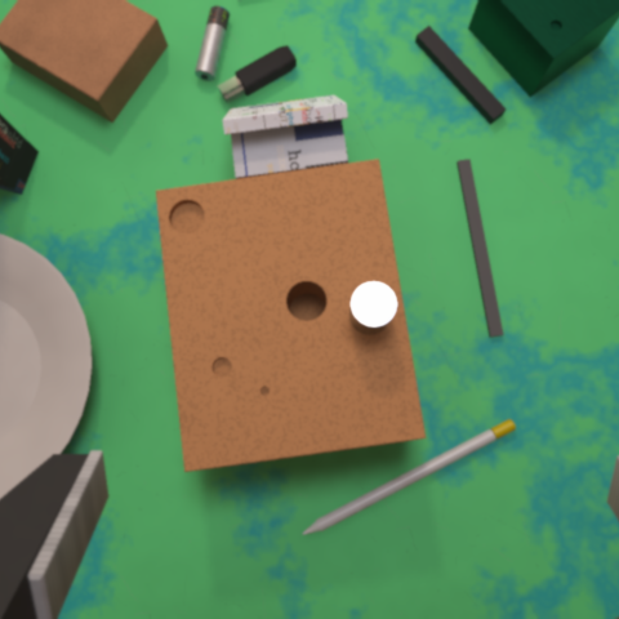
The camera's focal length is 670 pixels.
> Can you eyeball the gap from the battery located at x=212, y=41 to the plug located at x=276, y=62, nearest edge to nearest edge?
0.3in
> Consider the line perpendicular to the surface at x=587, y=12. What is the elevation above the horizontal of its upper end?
90 deg
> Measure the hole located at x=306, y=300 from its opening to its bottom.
1.3in
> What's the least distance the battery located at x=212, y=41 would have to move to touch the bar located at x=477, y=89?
5.2in
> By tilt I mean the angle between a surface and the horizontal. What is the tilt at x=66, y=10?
0 deg
